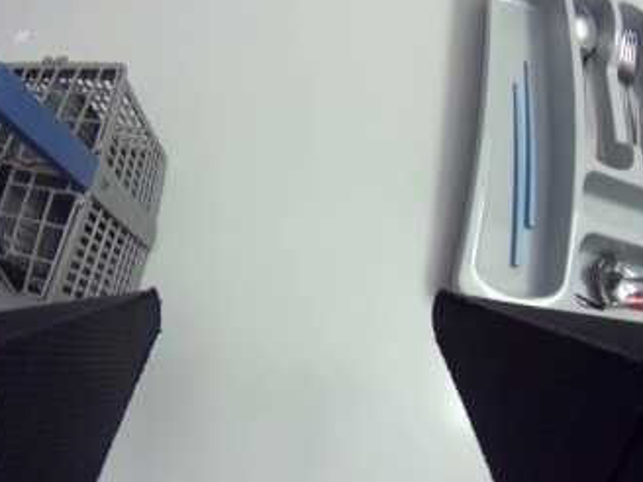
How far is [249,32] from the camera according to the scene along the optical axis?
0.389 m

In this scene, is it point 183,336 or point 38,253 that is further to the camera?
point 183,336

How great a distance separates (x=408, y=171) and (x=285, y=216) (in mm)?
105

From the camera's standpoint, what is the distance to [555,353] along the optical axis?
69 millimetres

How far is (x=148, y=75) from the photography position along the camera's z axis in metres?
0.372

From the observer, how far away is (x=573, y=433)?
0.061m

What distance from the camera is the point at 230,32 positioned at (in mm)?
388

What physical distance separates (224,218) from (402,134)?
0.161m

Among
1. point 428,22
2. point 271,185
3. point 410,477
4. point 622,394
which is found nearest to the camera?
point 622,394

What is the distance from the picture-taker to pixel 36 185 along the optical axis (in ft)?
0.690

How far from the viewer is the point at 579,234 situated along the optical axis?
297 mm

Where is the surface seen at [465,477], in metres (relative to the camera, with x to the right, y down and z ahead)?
(0.105, 0.176, 0.283)

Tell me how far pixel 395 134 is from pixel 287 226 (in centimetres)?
11.9

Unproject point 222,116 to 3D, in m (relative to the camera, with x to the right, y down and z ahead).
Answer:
(-0.084, -0.105, 0.360)

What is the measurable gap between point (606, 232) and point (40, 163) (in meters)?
0.392

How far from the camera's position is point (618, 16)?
350 millimetres

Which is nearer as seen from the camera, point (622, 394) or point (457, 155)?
point (622, 394)
